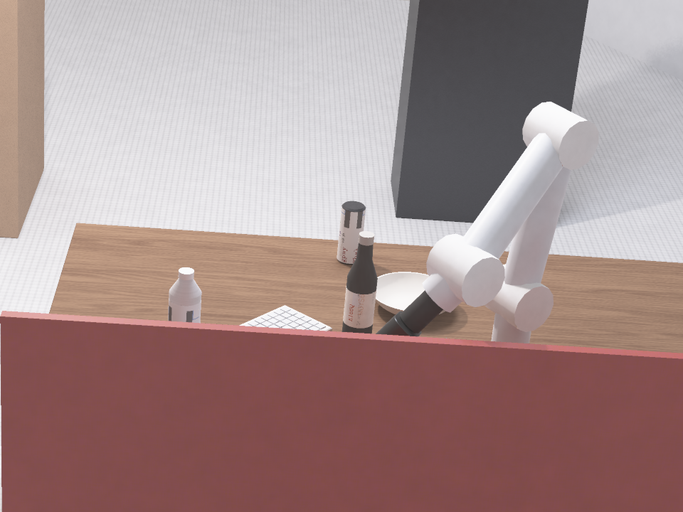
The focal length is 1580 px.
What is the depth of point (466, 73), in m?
5.046
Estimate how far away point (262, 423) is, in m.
2.696
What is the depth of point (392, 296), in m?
3.343
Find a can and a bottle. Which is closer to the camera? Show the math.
Can: at (350, 231), depth ≈ 343.9 cm
Bottle: at (185, 298), depth ≈ 304.0 cm
Comparison: 304.0 < 343.9
Closer: bottle
